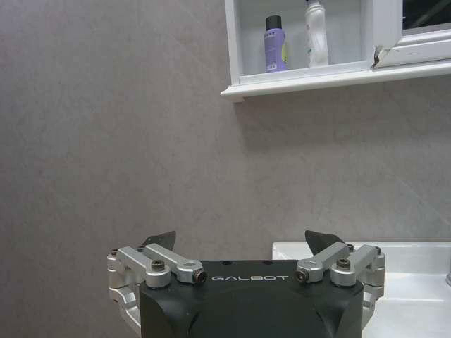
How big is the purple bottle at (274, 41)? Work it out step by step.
Real size ≈ 11.7 cm
Edges: (274, 15), (276, 71)
Apparent size = √((276 − 274)² + (71 − 15)²) = 56 px
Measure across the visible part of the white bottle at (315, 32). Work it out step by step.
Real size ≈ 3.7 cm
Edges: (306, 33), (325, 32)
Apparent size = √((325 − 306)² + (33 − 32)²) = 19 px
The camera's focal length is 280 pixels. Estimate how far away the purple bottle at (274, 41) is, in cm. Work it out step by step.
Depth = focal length × real size / apparent size = 280 × 11.7 / 56 = 58.5 cm
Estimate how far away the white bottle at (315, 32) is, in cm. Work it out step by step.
Depth = focal length × real size / apparent size = 280 × 3.7 / 19 = 54.5 cm
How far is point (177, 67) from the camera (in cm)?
70.5
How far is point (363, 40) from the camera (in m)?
0.582
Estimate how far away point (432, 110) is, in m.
0.595
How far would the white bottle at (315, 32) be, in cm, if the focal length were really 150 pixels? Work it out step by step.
Depth = focal length × real size / apparent size = 150 × 3.7 / 19 = 29.2 cm
